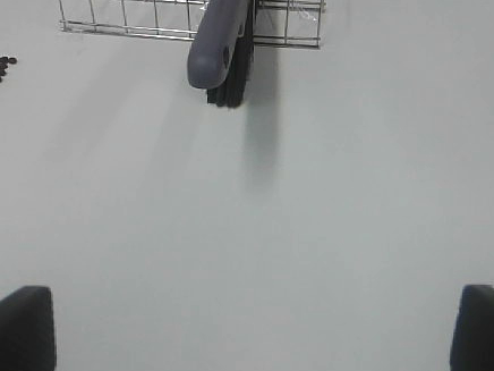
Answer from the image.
the brush forward distance from tips along the approach axis = 38 cm.
the brush side relative to gripper (left/right) = Left.
